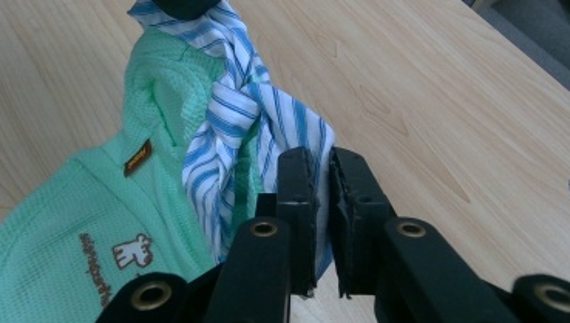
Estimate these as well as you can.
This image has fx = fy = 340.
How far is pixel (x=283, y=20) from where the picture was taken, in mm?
Around 325 mm.

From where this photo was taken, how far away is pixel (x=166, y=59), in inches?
Roughly 5.7 in.

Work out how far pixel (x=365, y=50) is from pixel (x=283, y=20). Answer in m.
The distance is about 0.085 m.

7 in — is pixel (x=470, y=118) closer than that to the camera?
no

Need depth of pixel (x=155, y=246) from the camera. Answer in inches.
Approximately 8.7 in.

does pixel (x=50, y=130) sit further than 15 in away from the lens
no

